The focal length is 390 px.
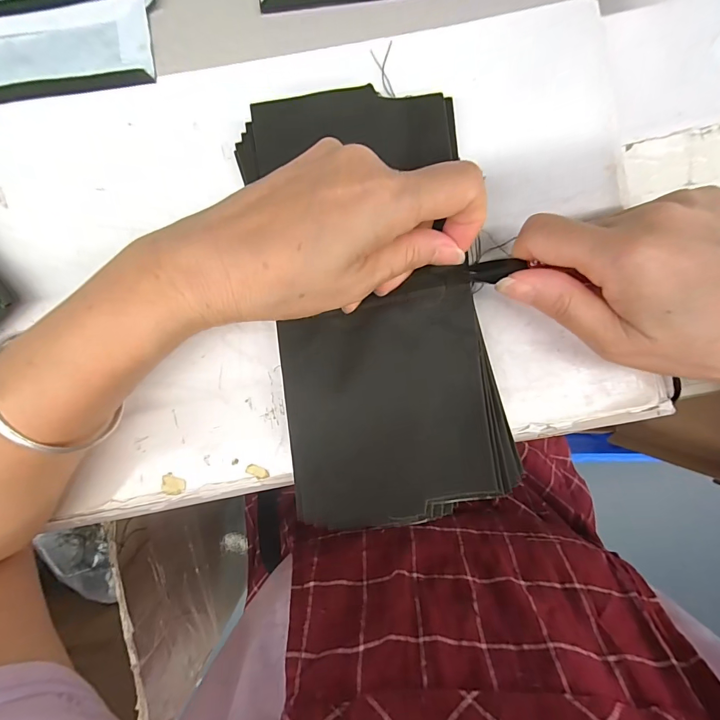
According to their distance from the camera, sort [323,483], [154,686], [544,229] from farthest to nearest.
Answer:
[154,686] > [323,483] > [544,229]

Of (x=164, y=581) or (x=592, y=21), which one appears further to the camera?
(x=164, y=581)

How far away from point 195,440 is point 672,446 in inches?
37.18

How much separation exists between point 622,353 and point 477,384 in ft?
0.226

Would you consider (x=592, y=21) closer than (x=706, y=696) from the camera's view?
No

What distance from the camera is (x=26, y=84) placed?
236 mm

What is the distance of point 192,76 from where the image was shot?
0.231m

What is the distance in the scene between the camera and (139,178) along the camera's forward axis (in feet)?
0.779

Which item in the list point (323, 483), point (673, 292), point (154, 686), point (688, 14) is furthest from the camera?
point (154, 686)

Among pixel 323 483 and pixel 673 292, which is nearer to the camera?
pixel 673 292

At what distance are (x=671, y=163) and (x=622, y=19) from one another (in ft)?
0.297

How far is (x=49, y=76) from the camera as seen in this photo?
0.770 ft

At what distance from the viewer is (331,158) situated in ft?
0.522

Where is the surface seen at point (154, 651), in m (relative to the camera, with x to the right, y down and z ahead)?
(-0.181, 0.256, 0.338)

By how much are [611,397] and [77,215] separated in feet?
1.113

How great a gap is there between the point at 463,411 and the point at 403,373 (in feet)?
0.128

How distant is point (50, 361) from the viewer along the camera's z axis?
0.516ft

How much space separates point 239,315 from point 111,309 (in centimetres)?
4.9

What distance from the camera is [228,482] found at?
23.7 centimetres

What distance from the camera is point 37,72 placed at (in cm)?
23.5

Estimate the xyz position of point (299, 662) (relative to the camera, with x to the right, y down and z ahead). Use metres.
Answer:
(-0.031, 0.155, 0.198)

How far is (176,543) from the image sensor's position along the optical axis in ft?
1.301

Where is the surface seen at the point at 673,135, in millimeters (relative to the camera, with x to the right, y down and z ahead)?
(201, -144, 248)
